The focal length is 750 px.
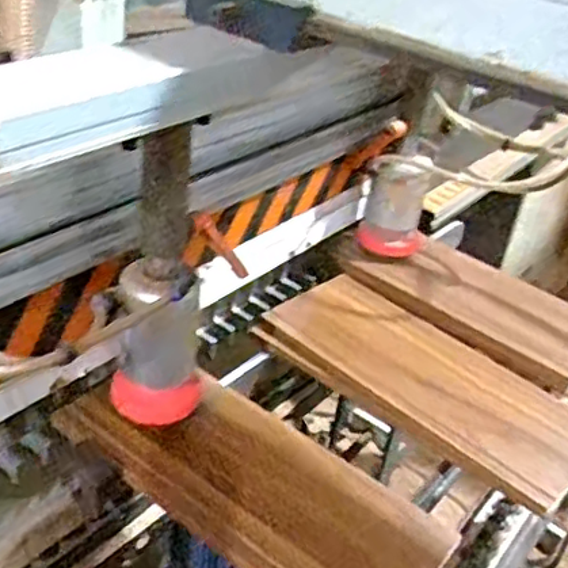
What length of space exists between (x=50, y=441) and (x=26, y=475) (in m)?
0.04

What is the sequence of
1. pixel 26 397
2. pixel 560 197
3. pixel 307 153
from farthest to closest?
pixel 560 197 → pixel 307 153 → pixel 26 397

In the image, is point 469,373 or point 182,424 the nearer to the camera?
point 182,424

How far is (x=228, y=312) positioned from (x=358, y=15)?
40.2cm

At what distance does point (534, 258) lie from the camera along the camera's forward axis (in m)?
2.22

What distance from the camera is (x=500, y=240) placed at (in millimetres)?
2040

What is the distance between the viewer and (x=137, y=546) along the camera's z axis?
77.9 centimetres

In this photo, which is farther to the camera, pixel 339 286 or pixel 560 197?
pixel 560 197

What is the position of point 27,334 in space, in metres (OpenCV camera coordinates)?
(-0.202, 0.039, 0.580)

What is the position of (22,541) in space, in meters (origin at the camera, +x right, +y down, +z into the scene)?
(-0.211, 0.207, 0.596)

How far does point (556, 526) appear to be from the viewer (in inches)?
48.94

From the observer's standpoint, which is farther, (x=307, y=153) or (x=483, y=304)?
(x=483, y=304)

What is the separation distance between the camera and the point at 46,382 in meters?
0.63

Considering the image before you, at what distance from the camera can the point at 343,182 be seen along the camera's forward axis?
91.5 cm

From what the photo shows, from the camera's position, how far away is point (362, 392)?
76.0 centimetres

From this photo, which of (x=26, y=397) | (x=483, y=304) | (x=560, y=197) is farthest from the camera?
(x=560, y=197)

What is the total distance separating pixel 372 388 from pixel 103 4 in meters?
0.76

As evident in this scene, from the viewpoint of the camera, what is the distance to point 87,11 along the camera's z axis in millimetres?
1151

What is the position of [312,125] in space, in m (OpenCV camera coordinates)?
(0.027, -0.157, 0.742)

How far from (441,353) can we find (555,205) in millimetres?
1362

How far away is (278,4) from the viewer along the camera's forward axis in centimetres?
54.5

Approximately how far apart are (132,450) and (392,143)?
0.47 metres
